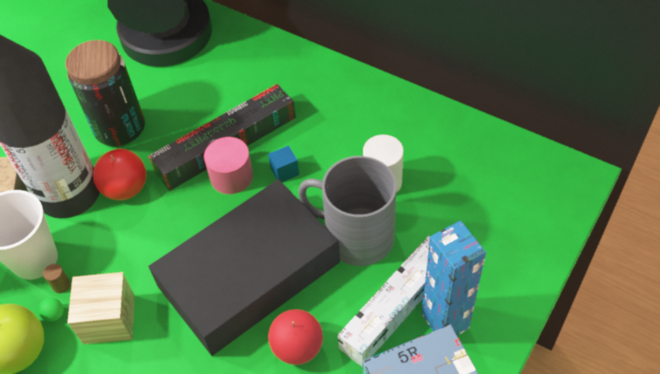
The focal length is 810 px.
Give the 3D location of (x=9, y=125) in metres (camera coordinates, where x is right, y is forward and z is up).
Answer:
(-0.366, 0.930, 0.070)

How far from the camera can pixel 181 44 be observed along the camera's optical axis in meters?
1.22

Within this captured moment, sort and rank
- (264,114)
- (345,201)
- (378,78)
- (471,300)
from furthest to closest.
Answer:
(378,78) → (264,114) → (345,201) → (471,300)

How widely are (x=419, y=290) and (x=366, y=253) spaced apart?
0.08 metres

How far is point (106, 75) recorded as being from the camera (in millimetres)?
1047

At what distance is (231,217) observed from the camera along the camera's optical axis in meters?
1.01

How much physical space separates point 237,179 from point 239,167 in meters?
0.02

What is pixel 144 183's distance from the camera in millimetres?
1093

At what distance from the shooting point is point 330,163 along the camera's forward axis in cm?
112.4

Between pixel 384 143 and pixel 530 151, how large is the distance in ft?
0.71

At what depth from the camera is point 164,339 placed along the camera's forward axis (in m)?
0.98

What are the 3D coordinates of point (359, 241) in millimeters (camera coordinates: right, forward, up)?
(36, 981, -66)

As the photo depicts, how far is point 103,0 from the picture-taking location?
1.33 metres

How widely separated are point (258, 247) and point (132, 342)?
190 millimetres

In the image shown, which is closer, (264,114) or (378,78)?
(264,114)

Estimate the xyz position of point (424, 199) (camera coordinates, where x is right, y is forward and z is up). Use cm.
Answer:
(12.6, 108.3, -1.7)

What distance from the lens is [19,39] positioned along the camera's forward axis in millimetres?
1291

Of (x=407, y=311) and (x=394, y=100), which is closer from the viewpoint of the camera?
(x=407, y=311)

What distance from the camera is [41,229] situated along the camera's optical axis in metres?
0.98

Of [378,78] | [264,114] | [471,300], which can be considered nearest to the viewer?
[471,300]

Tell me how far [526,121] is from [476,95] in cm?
8.3

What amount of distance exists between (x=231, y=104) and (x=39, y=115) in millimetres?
321

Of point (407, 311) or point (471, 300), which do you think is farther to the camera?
point (407, 311)
